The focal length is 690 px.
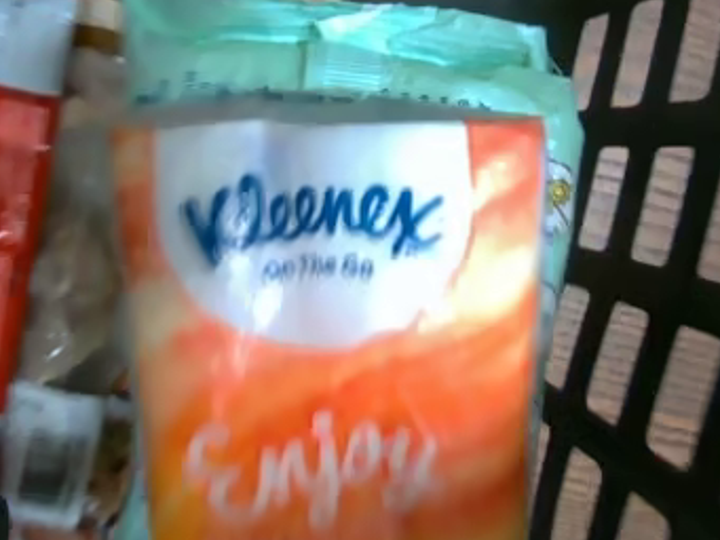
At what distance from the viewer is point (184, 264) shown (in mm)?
78

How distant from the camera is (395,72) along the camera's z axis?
0.316ft

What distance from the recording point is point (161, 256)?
7.8 centimetres

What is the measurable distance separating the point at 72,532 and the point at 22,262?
0.260 feet

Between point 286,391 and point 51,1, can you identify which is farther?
point 51,1

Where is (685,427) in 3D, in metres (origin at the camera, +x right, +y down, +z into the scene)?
(0.062, 0.030, 0.131)

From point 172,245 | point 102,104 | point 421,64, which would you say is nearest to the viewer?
point 172,245

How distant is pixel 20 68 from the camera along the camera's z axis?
0.543ft

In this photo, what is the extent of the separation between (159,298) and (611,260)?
0.12m

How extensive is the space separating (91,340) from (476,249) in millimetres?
138

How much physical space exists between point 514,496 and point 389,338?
0.03 m

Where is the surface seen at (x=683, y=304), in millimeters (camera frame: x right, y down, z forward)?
(65, 7, 138)

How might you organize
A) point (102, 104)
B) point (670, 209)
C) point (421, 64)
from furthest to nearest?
point (102, 104)
point (670, 209)
point (421, 64)

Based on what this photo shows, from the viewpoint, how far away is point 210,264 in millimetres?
78

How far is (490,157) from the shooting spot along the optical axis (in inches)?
3.13

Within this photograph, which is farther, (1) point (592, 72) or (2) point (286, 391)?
(1) point (592, 72)

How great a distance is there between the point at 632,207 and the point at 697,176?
21 millimetres

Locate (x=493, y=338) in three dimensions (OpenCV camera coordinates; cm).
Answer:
(1.6, 0.8, 8.4)

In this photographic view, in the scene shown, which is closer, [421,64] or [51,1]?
[421,64]

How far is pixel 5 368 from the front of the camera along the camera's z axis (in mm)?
175

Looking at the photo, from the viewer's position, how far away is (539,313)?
3.44 inches

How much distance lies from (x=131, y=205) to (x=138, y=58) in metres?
0.03

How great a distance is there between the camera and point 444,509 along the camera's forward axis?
0.290ft
